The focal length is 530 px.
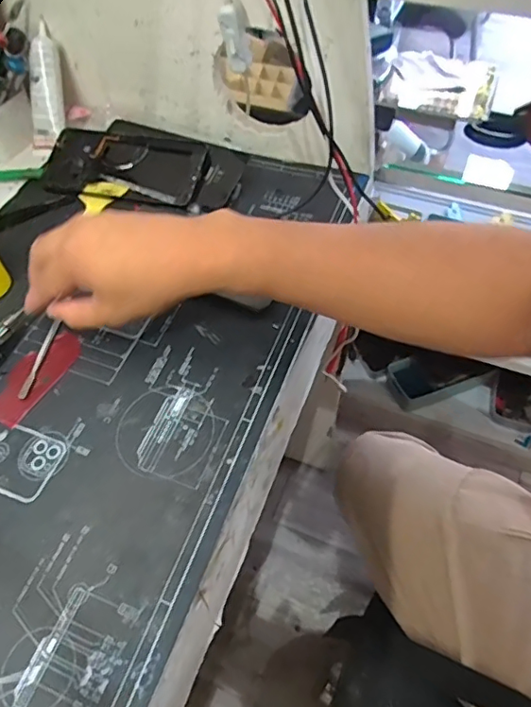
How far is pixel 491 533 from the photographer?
0.510 m

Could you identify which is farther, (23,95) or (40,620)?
(23,95)

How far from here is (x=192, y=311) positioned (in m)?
0.447

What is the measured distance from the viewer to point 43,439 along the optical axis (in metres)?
0.387

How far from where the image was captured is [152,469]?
373 mm

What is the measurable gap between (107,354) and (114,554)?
0.155 metres

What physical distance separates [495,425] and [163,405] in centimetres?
98.8

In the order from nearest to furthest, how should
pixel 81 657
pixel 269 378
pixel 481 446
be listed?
pixel 81 657 < pixel 269 378 < pixel 481 446

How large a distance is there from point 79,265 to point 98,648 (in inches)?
9.31

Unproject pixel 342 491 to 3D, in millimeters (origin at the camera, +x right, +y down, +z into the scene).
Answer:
(92, 165, 652)

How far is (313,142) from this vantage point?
52.2cm

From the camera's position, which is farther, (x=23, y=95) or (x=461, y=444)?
(x=461, y=444)

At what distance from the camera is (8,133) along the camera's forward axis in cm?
55.1

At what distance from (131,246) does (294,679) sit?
0.922 m

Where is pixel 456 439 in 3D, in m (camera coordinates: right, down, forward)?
(0.430, 0.194, 1.220)

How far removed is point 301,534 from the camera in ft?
3.663

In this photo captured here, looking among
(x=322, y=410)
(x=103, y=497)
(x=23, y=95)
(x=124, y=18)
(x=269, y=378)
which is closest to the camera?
(x=103, y=497)

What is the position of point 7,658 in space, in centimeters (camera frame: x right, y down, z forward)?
(-15.0, 17.6, 31.3)

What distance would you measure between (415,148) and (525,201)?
0.525 meters

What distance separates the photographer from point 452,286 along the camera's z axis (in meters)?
0.339

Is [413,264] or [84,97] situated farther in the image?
[84,97]

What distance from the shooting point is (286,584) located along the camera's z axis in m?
1.064

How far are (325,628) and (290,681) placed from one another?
10.8 centimetres
